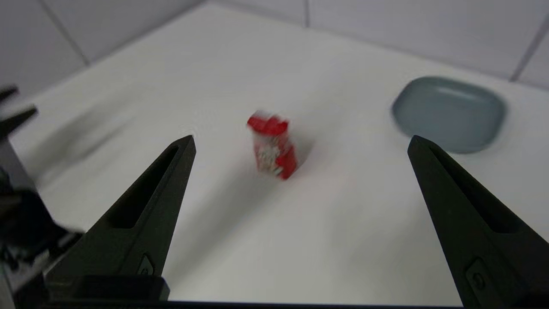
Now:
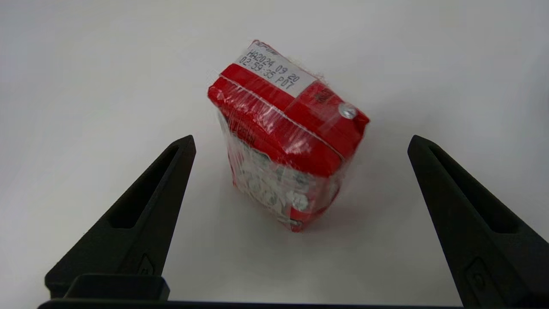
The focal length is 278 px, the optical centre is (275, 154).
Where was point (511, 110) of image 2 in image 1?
[394, 123]
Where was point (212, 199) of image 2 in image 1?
[253, 185]
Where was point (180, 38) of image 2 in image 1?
[226, 122]
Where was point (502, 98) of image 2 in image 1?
[390, 119]
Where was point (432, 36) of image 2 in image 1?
[353, 97]
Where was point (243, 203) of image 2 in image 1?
[267, 184]
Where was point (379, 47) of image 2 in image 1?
[326, 107]
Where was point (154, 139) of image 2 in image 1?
[222, 167]
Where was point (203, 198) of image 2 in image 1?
[249, 185]
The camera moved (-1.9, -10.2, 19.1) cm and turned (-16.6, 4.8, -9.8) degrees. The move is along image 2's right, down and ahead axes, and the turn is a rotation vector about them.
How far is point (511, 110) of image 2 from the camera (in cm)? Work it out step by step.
Match in image 1: (394, 123)
Lens distortion: small
With the camera's turn undone = (394, 123) rotated by (16.6, -4.8, 9.8) degrees = (385, 59)
Shift in x = 385 - 511 = -126 px
Pixels from centre = 385 - 275 = 110 px
Depth = (focal length * move right - pixels from centre * move ahead) / shift = (278 * (-1.9) - 110 * 19.1) / (-126) = (-528.2 - 2101) / (-126) = -2629.2 / (-126) = 20.9 cm
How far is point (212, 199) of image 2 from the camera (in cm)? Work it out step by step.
Match in image 1: (253, 185)
Lens distortion: small
With the camera's turn undone = (253, 185) rotated by (16.6, -4.8, 9.8) degrees = (231, 98)
Shift in y = 98 - 199 = -101 px
Pixels from centre = 98 - 154 = -56 px
Depth = (focal length * move down - pixels from centre * move ahead) / shift = (278 * (-10.2) - (-56) * 19.1) / (-101) = (-2835.6 - (-1069.6)) / (-101) = -1766 / (-101) = 17.5 cm
